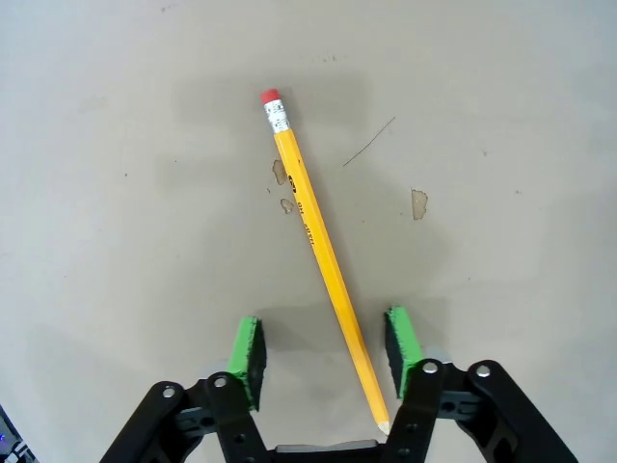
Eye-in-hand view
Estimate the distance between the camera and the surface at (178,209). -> The depth is 145 mm.
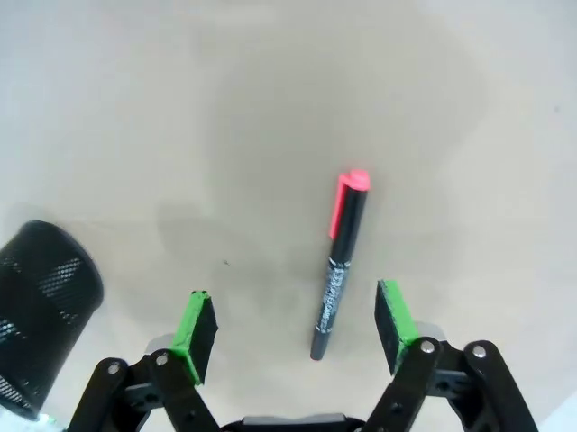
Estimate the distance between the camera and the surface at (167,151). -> The depth is 141 mm.
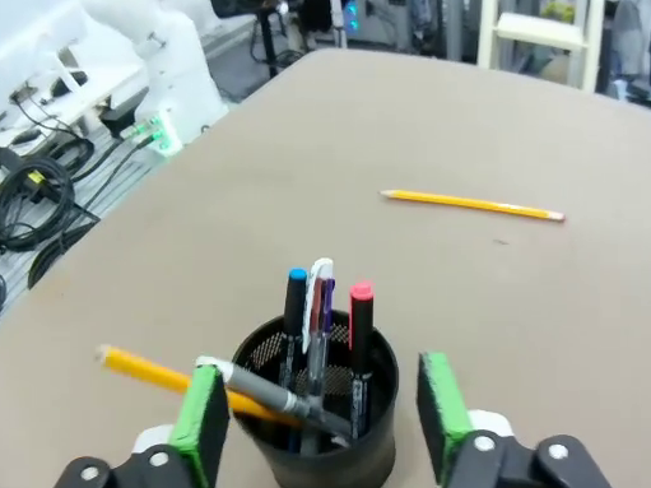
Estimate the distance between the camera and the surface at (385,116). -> The depth is 562 mm.
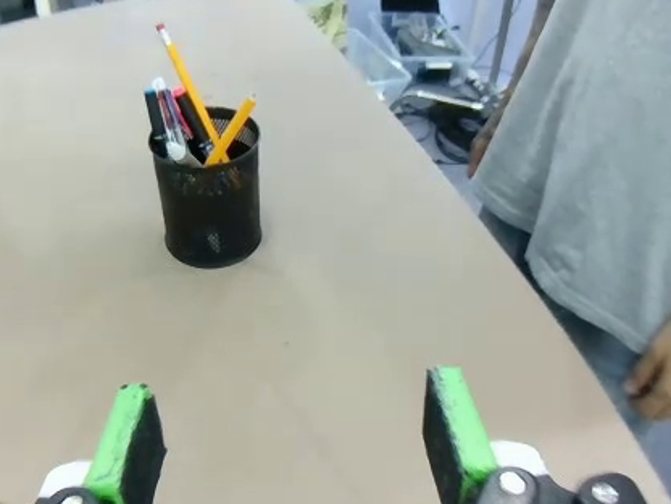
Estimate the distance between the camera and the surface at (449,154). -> The depth is 2150 mm.
